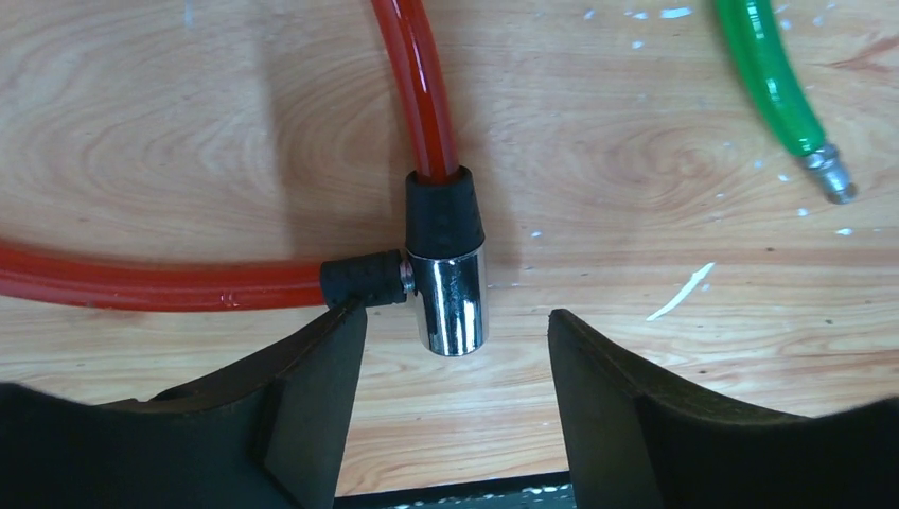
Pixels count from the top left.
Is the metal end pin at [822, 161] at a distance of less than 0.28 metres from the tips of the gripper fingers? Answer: Yep
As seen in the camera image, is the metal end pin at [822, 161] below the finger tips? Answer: Nope
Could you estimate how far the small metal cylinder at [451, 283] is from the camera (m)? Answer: Around 0.141 metres
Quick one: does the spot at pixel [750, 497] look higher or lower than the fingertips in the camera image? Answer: Lower
